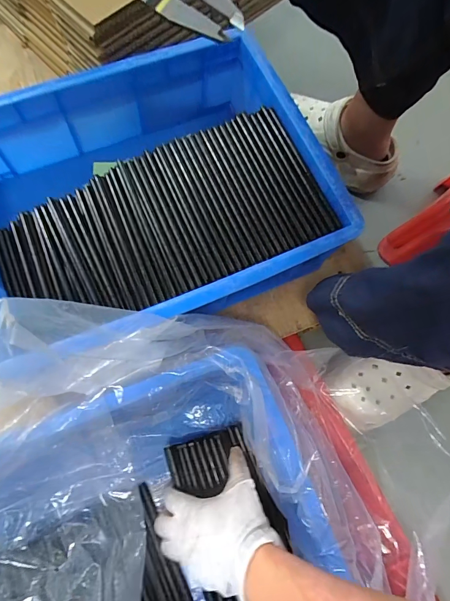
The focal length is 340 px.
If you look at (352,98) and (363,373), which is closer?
(363,373)

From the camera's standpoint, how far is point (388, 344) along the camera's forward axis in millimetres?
340

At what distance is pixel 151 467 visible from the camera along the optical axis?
1.349 ft

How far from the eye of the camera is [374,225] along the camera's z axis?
0.720 meters

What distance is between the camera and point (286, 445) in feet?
1.064

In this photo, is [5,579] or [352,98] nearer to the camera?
[5,579]

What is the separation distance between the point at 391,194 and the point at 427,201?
0.263 ft

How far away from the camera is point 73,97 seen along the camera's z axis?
1.354 feet

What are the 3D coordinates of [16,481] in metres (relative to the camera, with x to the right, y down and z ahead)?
(-0.245, 0.213, 0.376)

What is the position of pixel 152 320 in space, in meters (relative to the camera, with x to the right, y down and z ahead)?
(-0.069, 0.020, 0.320)

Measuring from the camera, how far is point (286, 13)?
65.7cm

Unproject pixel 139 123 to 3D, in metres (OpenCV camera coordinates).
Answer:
(-0.123, -0.248, 0.487)

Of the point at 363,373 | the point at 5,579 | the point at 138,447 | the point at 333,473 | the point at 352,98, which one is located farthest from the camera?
the point at 352,98

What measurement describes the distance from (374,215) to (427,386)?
1.176ft

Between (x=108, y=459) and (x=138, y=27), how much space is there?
54.0cm

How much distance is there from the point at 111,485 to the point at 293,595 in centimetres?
23.6

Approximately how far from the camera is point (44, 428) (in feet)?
1.009

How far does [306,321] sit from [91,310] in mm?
294

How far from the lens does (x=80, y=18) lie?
1.314ft

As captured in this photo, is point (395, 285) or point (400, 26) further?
point (400, 26)

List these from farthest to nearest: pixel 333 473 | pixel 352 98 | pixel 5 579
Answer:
pixel 352 98
pixel 333 473
pixel 5 579

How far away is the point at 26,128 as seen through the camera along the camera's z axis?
16.41 inches

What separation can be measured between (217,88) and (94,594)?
0.583 m
